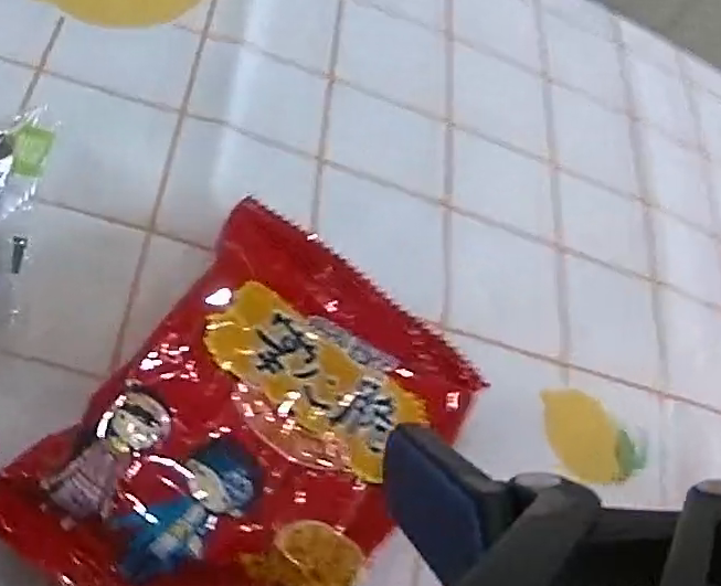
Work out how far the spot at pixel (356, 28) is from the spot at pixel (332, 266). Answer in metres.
Approximately 0.12 meters.
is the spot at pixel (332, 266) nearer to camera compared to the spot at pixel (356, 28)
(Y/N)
Y.
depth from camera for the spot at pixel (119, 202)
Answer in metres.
Approximately 0.23 meters.
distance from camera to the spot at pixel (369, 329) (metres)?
Approximately 0.22 meters.
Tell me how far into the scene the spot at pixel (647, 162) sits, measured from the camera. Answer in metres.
Approximately 0.35 meters.
